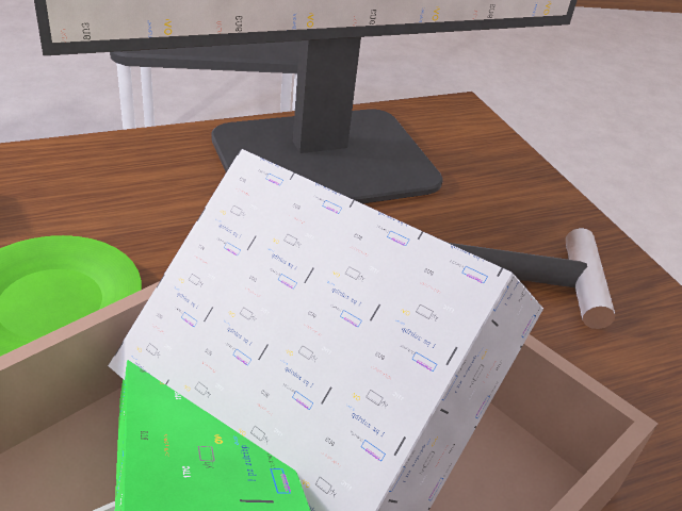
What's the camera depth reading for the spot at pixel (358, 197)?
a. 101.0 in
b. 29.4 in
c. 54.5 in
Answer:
b
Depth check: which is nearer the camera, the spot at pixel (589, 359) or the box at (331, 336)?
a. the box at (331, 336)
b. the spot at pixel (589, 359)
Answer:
a
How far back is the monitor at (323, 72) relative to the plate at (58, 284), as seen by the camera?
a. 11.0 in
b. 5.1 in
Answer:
b
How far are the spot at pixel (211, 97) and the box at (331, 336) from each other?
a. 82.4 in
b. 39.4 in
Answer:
a
